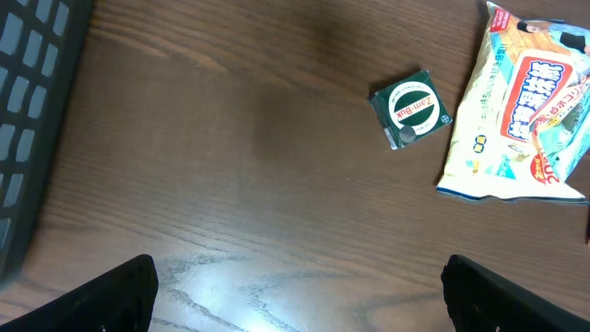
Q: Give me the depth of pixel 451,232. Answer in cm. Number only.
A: 33.0
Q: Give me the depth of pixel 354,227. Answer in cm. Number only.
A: 31.6
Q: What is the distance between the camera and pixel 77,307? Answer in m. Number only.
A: 0.066
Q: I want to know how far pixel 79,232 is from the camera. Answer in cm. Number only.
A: 28.1
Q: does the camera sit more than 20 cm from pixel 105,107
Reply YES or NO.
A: YES
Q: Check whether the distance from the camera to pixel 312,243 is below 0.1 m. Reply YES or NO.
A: NO
